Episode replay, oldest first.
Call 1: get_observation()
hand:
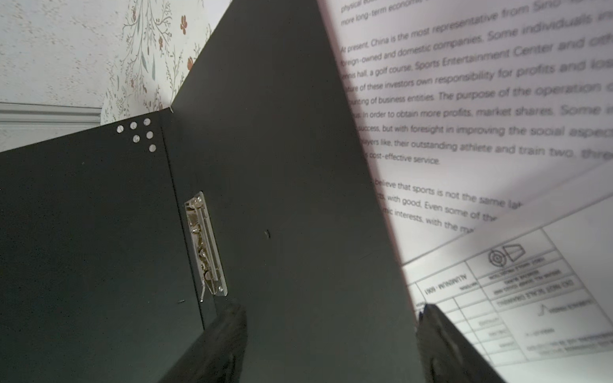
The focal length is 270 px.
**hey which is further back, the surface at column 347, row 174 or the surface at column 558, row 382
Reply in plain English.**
When the surface at column 347, row 174 and the surface at column 558, row 382 are compared by camera distance, the farther is the surface at column 347, row 174.

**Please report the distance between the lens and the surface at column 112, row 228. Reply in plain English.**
The distance between the camera and the surface at column 112, row 228 comes out to 29 cm.

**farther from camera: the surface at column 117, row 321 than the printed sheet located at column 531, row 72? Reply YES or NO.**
YES

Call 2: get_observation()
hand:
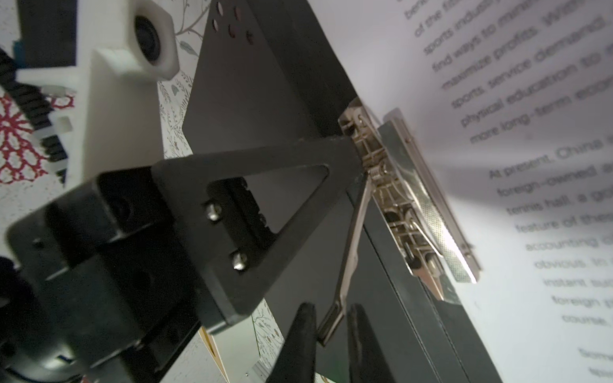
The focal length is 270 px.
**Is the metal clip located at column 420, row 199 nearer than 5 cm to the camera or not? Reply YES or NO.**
NO

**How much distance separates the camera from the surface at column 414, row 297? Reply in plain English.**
The surface at column 414, row 297 is at a depth of 14 cm.

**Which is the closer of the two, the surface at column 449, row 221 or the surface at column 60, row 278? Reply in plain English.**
In this photo, of the surface at column 449, row 221 and the surface at column 60, row 278, the one closer to the camera is the surface at column 60, row 278.

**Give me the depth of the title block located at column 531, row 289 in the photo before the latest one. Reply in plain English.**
Along the camera's viewing axis, the title block located at column 531, row 289 in the photo before the latest one is 9 cm out.

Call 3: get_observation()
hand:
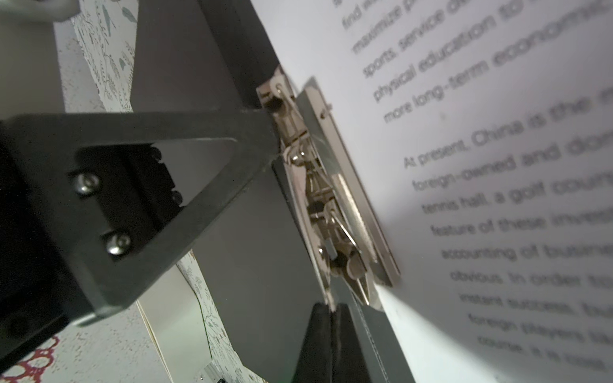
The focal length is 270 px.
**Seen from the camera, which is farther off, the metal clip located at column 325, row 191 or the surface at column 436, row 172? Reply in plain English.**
When the metal clip located at column 325, row 191 and the surface at column 436, row 172 are compared by camera distance, the farther is the metal clip located at column 325, row 191.

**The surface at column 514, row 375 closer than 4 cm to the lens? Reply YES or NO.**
NO

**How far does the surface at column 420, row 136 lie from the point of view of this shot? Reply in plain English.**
The distance between the camera and the surface at column 420, row 136 comes out to 7 cm.

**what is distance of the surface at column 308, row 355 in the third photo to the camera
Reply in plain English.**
The distance from the camera to the surface at column 308, row 355 in the third photo is 7 cm.

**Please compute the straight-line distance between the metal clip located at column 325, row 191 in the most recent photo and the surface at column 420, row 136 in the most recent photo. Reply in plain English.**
A straight line from the metal clip located at column 325, row 191 in the most recent photo to the surface at column 420, row 136 in the most recent photo would be 4 cm long.

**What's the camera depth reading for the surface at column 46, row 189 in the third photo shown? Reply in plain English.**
The surface at column 46, row 189 in the third photo shown appears at a camera distance of 9 cm.

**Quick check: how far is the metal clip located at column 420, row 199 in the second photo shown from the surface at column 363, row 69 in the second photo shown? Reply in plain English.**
The distance from the metal clip located at column 420, row 199 in the second photo shown to the surface at column 363, row 69 in the second photo shown is 6 cm.

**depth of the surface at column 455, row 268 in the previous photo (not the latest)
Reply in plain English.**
The depth of the surface at column 455, row 268 in the previous photo (not the latest) is 11 cm.

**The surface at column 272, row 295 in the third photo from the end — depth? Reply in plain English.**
Seen from the camera, the surface at column 272, row 295 in the third photo from the end lies at a depth of 22 cm.

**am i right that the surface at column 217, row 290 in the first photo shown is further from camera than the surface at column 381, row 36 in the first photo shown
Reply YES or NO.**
YES

